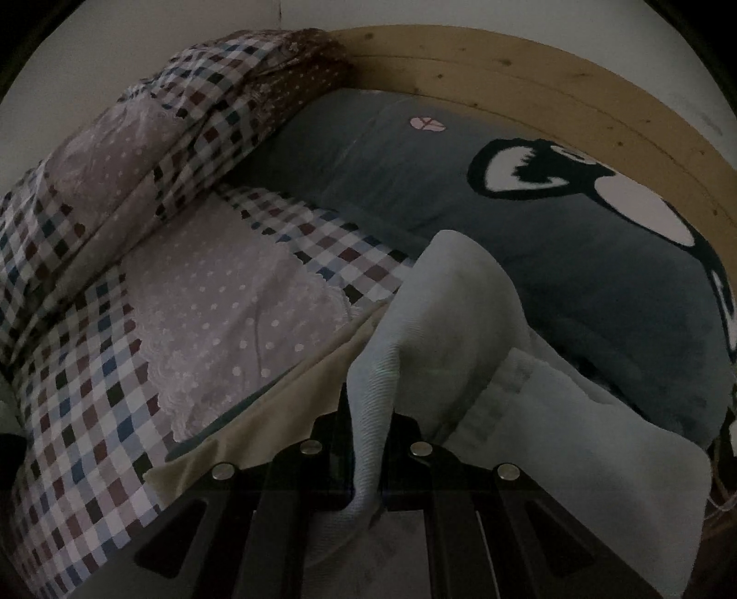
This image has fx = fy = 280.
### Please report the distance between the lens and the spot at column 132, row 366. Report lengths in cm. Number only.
24.0

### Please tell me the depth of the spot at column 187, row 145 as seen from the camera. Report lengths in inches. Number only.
13.5

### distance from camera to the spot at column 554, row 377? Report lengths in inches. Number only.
4.9

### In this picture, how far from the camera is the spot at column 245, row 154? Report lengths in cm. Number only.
46.2

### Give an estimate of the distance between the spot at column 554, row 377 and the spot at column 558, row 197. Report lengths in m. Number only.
0.225

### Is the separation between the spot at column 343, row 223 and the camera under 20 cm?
nope

